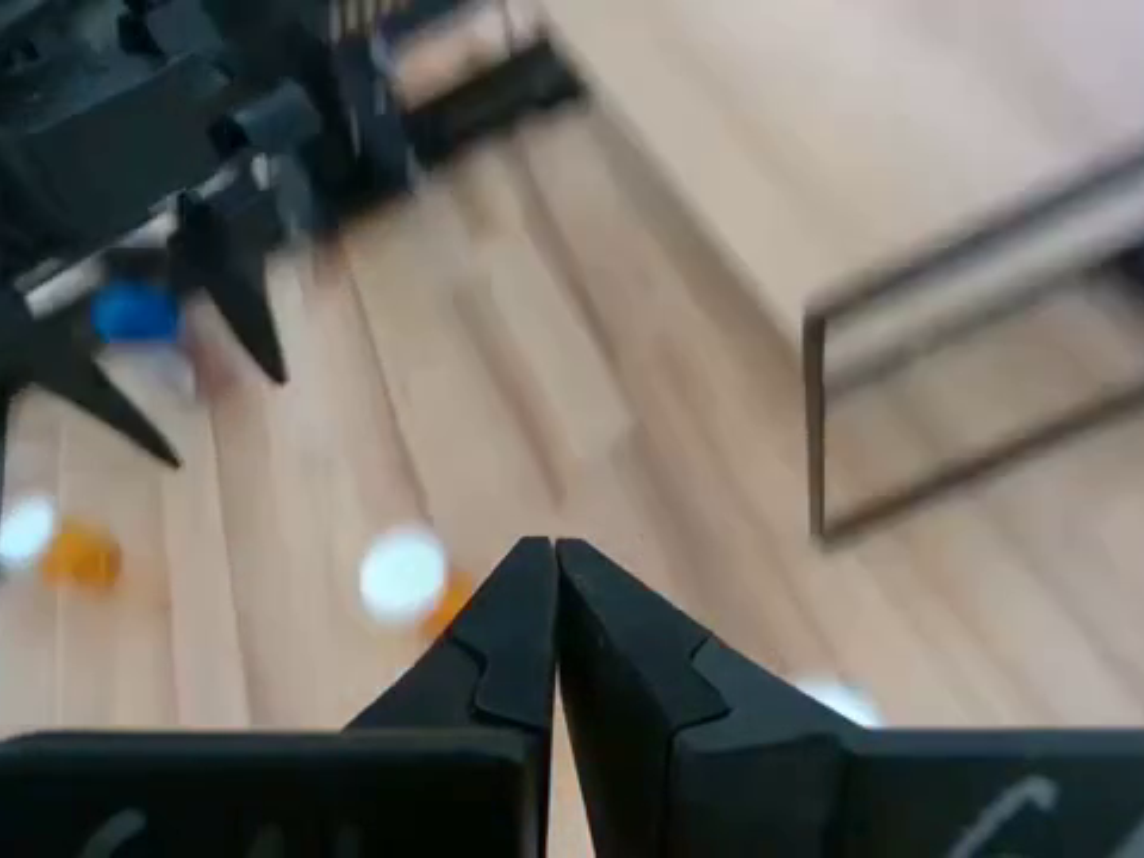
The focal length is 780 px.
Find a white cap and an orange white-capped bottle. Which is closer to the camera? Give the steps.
White cap: at (403, 570), depth ≈ 37.9 cm
Orange white-capped bottle: at (53, 546), depth ≈ 49.0 cm
Depths: 37.9 < 49.0
Closer: white cap
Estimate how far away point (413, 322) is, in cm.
55.7
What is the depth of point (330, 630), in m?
0.455
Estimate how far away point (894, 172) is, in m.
0.296
